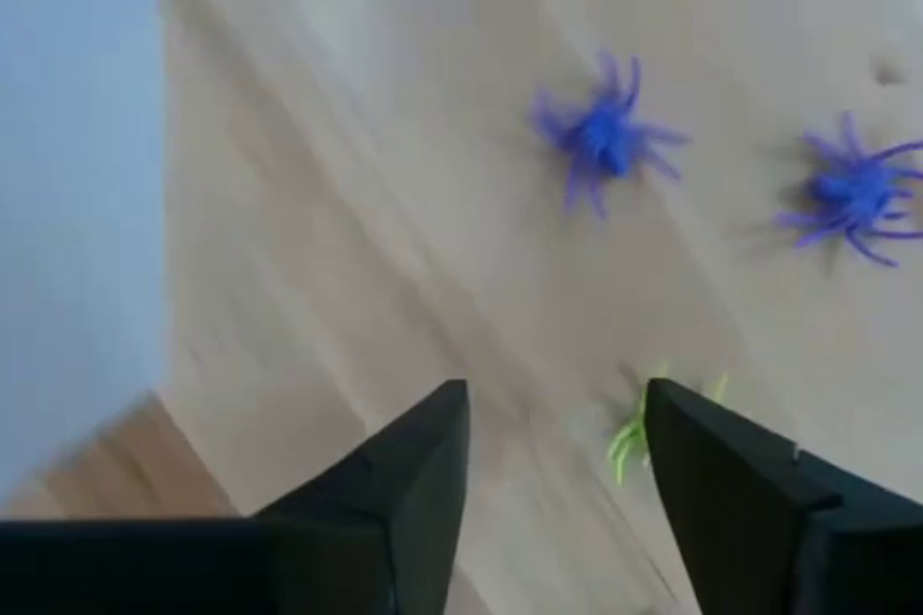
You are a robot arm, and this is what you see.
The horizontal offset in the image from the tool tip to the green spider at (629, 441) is 2 cm to the right.
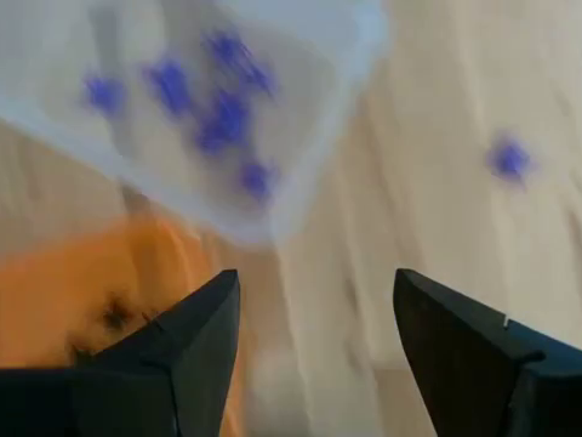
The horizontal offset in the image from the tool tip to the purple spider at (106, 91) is 12 cm to the left.
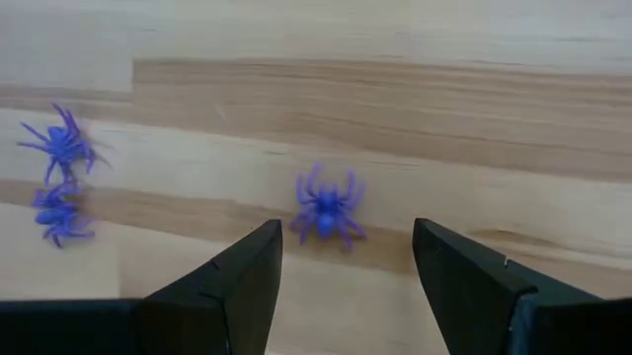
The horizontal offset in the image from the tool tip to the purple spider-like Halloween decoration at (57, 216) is 13 cm to the left.
